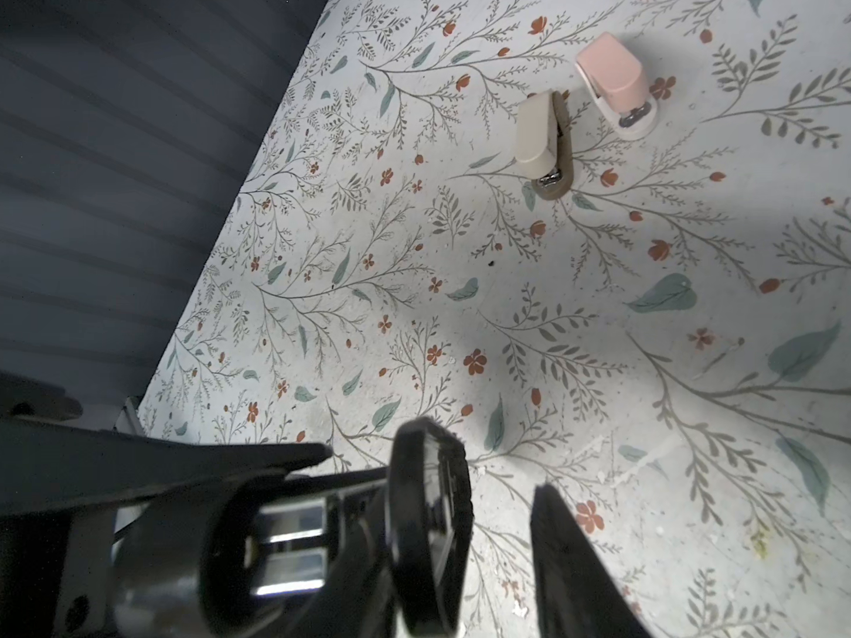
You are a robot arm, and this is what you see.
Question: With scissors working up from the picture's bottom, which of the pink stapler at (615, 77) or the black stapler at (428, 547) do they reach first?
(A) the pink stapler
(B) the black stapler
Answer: B

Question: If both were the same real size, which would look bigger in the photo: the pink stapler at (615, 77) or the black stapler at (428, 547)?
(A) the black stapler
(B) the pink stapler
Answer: A

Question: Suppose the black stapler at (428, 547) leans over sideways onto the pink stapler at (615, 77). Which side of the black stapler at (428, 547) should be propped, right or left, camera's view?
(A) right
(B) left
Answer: A

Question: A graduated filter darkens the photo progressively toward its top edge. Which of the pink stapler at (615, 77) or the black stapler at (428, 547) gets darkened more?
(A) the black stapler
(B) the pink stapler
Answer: B

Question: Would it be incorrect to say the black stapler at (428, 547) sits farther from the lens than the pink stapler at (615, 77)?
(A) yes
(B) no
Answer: A

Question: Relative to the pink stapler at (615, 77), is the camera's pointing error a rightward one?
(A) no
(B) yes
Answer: A

